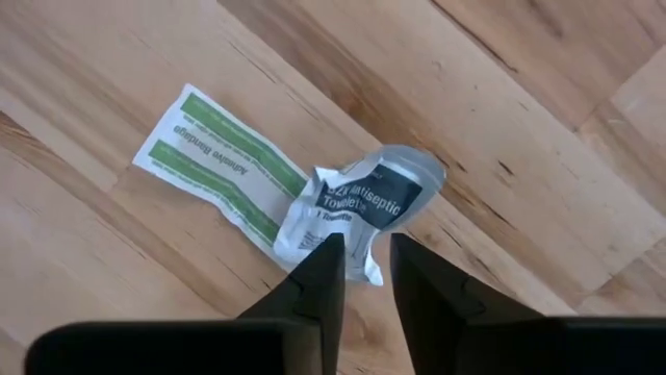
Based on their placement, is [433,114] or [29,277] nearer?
[433,114]

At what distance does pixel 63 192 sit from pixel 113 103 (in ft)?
0.151

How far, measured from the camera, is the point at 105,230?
14.1cm

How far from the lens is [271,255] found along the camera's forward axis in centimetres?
13.4

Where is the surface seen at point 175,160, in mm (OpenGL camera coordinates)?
(-63, 10, -130)

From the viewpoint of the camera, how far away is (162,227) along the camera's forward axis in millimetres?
138

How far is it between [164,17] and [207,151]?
4.9 cm

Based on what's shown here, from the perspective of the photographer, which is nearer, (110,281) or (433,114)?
(433,114)

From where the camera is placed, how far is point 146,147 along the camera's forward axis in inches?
5.14

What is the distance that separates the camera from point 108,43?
0.123 metres

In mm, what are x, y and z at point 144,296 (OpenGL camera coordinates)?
(-85, -47, -146)

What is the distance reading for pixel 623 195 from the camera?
114 mm

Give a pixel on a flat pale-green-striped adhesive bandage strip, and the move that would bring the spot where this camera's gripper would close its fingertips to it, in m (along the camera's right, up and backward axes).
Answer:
(222,156), offset (-0.055, 0.030, -0.018)

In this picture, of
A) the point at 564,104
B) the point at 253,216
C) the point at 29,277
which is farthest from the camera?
the point at 29,277

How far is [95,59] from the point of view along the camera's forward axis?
0.125 metres

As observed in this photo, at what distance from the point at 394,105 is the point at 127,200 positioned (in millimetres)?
113

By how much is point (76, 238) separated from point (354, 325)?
0.124 meters

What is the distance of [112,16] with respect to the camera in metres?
0.121
